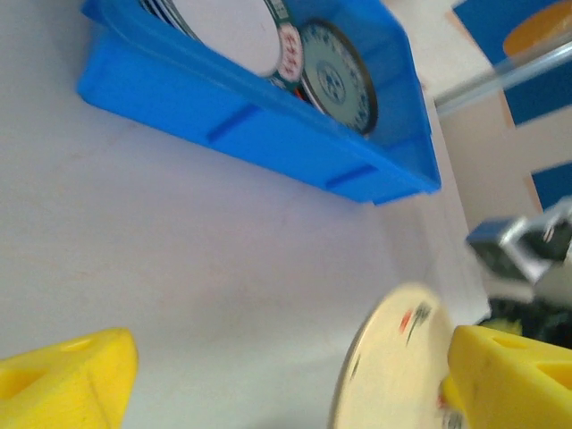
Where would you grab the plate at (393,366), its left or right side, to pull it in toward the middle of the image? left
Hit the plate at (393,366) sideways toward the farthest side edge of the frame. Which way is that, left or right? left
